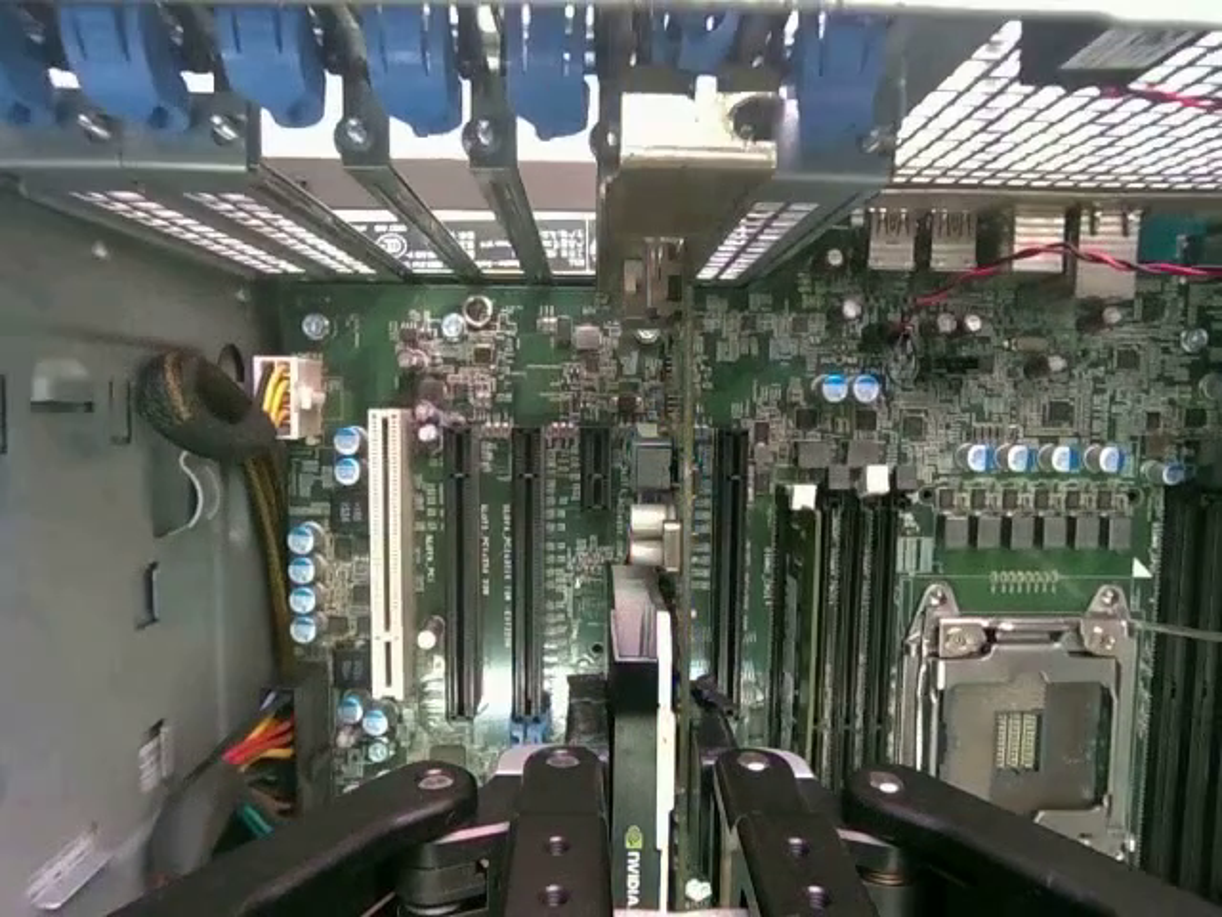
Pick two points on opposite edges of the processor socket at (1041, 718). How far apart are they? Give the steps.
Real size ≈ 7.7 cm
Edge pixels: (901, 714), (1133, 722)
Apparent size = √((1133 - 901)² + (722 - 714)²) = 232 px
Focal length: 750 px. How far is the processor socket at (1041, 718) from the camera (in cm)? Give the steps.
Depth = focal length × real size / apparent size = 750 × 7.7 / 232 = 24.9 cm
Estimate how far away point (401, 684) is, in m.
0.222
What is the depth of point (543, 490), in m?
0.231
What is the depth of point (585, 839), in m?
0.085
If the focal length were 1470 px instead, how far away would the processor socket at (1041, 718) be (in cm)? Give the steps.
Depth = focal length × real size / apparent size = 1470 × 7.7 / 232 = 48.8 cm
